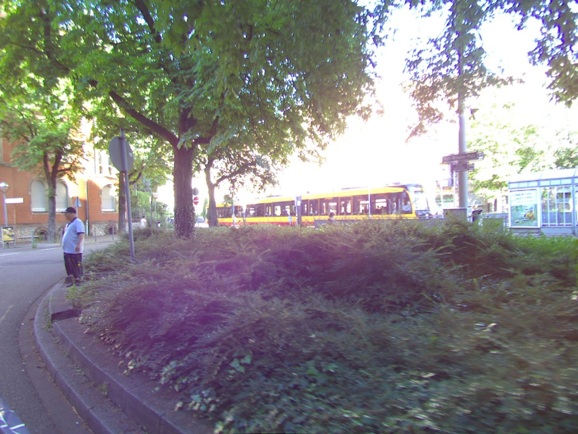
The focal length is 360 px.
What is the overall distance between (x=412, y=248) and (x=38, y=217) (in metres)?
29.3

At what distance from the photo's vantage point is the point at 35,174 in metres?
23.0

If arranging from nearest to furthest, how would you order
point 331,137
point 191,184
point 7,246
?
1. point 331,137
2. point 191,184
3. point 7,246

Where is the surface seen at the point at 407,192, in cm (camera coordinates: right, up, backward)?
(866, 171, -2673)

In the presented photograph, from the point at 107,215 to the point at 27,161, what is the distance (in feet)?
36.5

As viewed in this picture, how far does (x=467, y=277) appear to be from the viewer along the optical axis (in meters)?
5.09

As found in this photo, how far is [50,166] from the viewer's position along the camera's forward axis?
1070 inches

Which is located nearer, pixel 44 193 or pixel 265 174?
pixel 265 174

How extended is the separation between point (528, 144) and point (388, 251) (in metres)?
36.3

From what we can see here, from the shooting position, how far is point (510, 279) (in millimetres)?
4478

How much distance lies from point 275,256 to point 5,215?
26483 mm

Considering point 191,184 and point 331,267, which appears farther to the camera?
point 191,184

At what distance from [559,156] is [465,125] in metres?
29.1

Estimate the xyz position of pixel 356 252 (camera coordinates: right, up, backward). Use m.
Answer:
(0.87, -0.45, -4.73)

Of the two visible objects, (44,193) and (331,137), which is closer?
(331,137)

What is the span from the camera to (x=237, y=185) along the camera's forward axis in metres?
21.9

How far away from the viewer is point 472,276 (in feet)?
16.4

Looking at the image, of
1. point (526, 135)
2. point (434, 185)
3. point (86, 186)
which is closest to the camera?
point (86, 186)

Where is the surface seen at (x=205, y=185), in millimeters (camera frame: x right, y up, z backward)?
(-5798, 2123, -24778)

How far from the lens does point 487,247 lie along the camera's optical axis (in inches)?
226

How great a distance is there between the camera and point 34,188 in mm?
26048

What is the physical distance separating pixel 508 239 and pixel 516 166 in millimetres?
35443

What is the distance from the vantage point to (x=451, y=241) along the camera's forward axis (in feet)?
18.9
